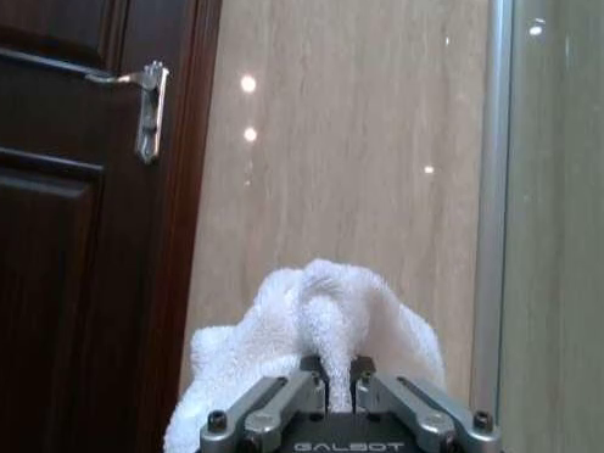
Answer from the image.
<question>How far back from the lens is point (214, 124), in m? Just the number.</question>
<answer>0.677</answer>
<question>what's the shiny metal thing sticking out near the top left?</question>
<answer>It's a lever-style door handle on a metal backplate.</answer>
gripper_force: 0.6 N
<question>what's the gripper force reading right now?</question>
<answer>The gripper force reads 0.6 N.</answer>
<question>What is the direct line distance between the towel at pixel (324, 318) and point (369, 87), in m? Just the number.</question>
<answer>0.588</answer>
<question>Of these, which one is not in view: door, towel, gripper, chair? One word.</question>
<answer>Chair</answer>
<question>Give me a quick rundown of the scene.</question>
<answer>The gripper is holding a bunched-up white towel in front of a glossy beige wall with light reflections on it. A dark wood door with a metal handle is on the left, and a vertical metal strip runs down the right side next to a glass-like panel.</answer>
